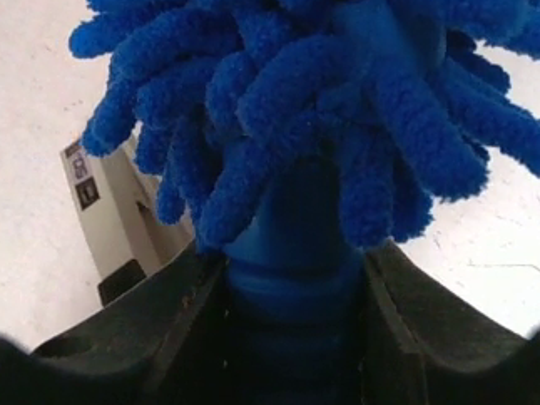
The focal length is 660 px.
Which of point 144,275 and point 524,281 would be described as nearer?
point 524,281

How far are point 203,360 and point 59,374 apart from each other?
0.164 ft

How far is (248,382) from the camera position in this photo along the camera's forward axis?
11.4 centimetres

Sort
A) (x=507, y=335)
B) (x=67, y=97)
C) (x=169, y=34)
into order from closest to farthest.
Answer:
(x=507, y=335), (x=169, y=34), (x=67, y=97)

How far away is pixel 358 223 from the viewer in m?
0.094

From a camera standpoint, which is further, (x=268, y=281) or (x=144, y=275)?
(x=144, y=275)

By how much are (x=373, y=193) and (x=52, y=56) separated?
351 millimetres

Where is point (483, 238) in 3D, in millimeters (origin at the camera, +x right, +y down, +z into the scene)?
(97, 16, 295)

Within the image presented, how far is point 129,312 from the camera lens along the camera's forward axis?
0.304ft

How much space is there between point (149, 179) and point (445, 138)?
28.9cm

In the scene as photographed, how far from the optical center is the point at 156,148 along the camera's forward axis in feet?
0.383

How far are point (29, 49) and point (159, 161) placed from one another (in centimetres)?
32.8

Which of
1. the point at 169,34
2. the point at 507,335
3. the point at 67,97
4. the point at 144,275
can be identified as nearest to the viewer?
the point at 507,335

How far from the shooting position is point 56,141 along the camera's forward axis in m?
0.396

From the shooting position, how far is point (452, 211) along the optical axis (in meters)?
0.301

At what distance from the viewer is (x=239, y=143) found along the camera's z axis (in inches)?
4.01

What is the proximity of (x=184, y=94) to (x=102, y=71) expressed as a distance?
298 mm

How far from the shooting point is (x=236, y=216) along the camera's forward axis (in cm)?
10.2

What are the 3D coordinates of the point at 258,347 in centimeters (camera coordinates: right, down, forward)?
(-0.2, 2.4, 11.3)

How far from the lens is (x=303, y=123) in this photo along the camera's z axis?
95 mm

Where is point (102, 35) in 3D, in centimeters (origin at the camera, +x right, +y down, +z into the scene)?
(-2.8, -2.8, 11.1)

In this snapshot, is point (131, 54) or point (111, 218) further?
point (111, 218)
